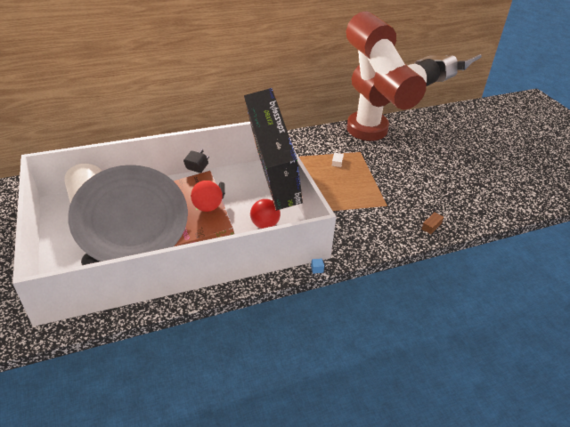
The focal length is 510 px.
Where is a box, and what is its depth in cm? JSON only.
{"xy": [274, 149], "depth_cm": 102.0}
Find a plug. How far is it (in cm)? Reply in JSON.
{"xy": [196, 161], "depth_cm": 117.2}
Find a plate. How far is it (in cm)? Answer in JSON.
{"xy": [127, 213], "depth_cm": 106.4}
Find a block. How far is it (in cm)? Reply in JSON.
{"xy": [432, 223], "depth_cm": 118.1}
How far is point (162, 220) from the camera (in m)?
1.07
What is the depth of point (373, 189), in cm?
130.5
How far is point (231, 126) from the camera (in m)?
1.28
